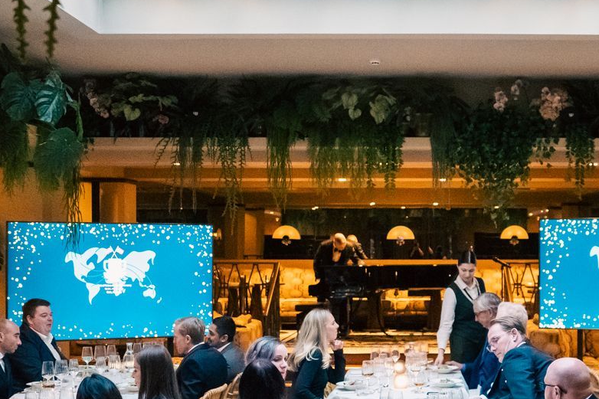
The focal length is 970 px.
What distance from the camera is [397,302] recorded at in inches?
604

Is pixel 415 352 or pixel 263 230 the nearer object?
pixel 415 352

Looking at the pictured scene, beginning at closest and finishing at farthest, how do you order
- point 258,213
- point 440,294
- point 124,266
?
point 124,266 < point 440,294 < point 258,213

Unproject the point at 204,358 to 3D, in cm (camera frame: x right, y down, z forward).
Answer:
(-75, 129, 792)

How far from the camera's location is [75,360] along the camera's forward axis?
945 centimetres

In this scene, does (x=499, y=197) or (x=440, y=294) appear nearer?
(x=499, y=197)

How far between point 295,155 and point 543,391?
5.81m

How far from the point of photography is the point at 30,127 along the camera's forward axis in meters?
9.70

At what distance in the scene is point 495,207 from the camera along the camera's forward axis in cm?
1031

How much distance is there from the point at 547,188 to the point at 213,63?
946 centimetres

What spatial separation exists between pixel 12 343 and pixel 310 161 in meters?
3.79

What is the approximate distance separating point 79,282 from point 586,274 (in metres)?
5.71

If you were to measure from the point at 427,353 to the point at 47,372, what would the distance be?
490cm

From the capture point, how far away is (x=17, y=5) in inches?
44.0

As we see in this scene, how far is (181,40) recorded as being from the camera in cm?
883

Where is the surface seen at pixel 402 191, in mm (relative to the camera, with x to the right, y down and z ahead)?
(1924, -140, 17954)

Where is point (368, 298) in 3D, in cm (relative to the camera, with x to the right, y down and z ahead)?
(109, 155, 1510)

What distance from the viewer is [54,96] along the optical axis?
9403mm

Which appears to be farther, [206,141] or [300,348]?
[206,141]

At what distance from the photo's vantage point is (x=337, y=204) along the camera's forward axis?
18.1m

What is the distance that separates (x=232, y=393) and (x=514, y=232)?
995cm

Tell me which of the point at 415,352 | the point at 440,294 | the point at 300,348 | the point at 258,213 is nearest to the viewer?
the point at 300,348

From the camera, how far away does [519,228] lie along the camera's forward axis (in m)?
17.5
